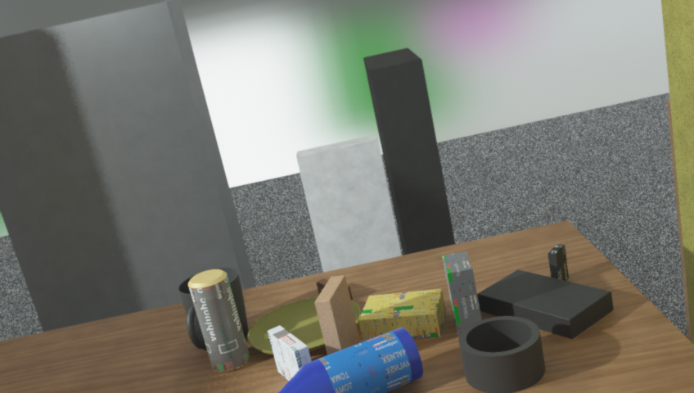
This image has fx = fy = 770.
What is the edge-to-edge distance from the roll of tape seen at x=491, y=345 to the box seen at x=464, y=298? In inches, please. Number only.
2.1

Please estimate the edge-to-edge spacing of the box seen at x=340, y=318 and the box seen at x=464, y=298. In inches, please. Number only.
5.1

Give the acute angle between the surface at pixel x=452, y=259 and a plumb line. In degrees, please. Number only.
90

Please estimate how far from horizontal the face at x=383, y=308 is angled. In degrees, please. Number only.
0

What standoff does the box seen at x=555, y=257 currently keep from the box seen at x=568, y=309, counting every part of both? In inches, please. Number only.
0.8

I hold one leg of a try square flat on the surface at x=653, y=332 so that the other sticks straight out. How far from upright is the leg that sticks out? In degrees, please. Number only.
0

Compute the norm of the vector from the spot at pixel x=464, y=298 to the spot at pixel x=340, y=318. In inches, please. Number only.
6.3

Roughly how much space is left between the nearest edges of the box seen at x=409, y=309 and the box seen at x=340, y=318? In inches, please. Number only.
0.2

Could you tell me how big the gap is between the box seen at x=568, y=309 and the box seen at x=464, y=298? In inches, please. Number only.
0.2

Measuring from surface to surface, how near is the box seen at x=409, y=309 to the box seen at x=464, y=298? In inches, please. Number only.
0.5

